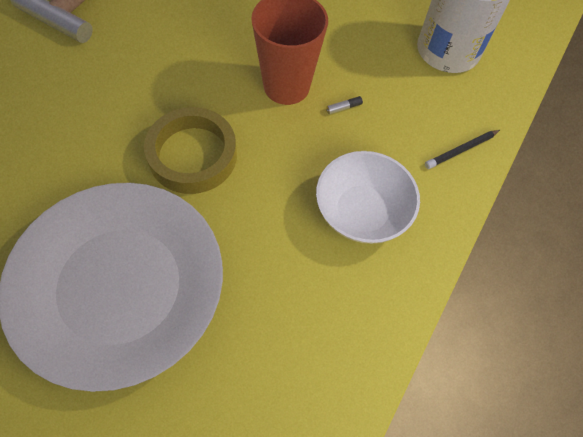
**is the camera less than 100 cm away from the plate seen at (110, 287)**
Yes.

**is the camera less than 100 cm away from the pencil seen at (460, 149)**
Yes.

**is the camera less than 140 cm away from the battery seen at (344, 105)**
Yes.

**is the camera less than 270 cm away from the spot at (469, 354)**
Yes.

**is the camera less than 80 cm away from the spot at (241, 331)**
Yes.

